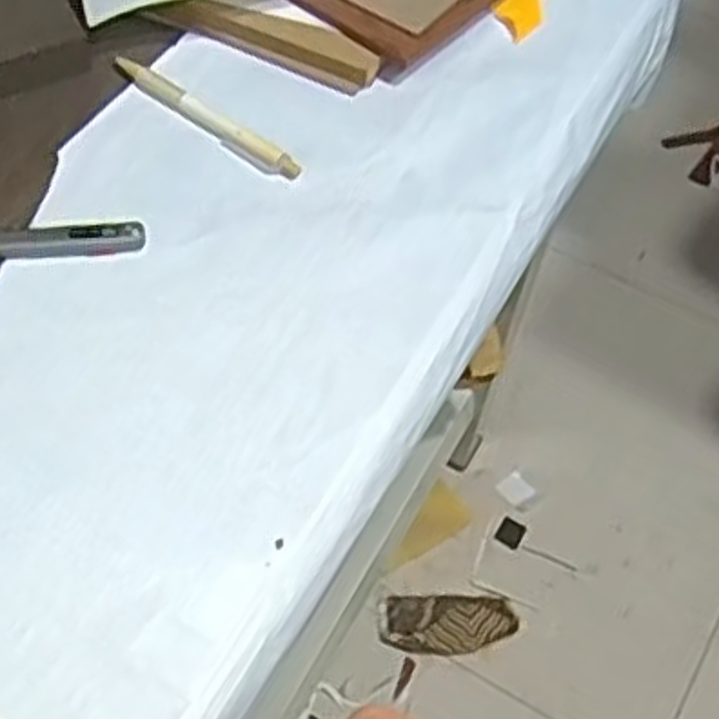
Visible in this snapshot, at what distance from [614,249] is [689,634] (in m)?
0.538

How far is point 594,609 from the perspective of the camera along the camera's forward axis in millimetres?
1244

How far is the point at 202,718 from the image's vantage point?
0.429 metres

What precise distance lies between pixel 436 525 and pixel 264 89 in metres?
0.747

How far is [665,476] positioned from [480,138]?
2.673 feet

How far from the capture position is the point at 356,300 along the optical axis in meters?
0.553

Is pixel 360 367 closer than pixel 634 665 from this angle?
Yes

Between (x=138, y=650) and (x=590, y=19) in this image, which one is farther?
(x=590, y=19)

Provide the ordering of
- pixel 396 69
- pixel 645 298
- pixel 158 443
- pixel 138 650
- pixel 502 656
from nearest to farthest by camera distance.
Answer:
pixel 138 650
pixel 158 443
pixel 396 69
pixel 502 656
pixel 645 298

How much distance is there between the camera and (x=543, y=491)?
1307 millimetres

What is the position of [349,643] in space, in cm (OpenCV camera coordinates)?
(-1.1, 30.9, 118.8)

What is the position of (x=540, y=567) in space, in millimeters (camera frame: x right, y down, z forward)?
(203, 236, 1260)

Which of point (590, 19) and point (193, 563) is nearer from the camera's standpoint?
point (193, 563)

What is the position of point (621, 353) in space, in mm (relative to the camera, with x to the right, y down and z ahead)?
(335, -8, 1445)

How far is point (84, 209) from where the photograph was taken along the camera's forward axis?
57.1cm

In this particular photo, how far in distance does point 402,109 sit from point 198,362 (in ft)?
0.678

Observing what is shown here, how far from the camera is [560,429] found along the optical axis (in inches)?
53.60

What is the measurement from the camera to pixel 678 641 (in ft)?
4.046

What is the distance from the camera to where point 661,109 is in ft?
5.384

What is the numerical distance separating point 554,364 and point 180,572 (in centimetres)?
102.0

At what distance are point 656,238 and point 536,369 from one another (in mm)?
284

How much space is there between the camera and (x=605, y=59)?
684mm

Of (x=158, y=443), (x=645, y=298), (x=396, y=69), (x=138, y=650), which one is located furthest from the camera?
(x=645, y=298)
